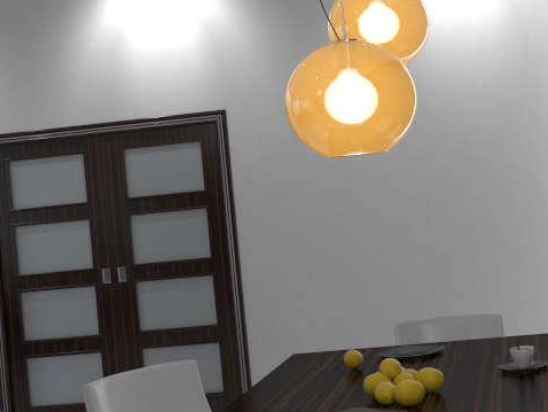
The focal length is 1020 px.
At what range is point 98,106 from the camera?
705cm

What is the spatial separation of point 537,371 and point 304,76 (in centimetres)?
134

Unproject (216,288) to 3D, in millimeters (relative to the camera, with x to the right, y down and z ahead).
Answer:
(-378, 548, 6909)

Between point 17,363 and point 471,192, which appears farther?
point 17,363

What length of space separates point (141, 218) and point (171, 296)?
56 centimetres

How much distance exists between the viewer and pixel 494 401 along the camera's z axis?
2923 mm

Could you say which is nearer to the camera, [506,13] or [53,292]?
[506,13]

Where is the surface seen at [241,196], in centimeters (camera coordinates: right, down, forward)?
(-21, -6, 684)

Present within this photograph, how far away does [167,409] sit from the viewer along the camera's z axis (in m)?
4.23

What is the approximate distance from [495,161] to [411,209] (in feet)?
2.08

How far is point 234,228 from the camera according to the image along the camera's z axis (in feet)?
22.4

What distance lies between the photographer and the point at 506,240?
21.1 ft

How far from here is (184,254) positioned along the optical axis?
275 inches

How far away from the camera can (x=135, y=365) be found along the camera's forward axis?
7056 mm

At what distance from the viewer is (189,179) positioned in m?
6.96

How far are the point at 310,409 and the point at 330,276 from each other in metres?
3.59

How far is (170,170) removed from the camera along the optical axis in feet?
22.9

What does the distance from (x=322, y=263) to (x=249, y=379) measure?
91 cm

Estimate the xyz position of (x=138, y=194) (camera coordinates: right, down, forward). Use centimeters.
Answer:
(-91, -8, 704)

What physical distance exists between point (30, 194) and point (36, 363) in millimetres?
1150

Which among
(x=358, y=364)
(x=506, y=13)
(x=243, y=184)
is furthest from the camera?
(x=243, y=184)

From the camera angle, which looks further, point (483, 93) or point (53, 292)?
point (53, 292)

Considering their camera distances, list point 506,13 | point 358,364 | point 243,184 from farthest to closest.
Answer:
1. point 243,184
2. point 506,13
3. point 358,364
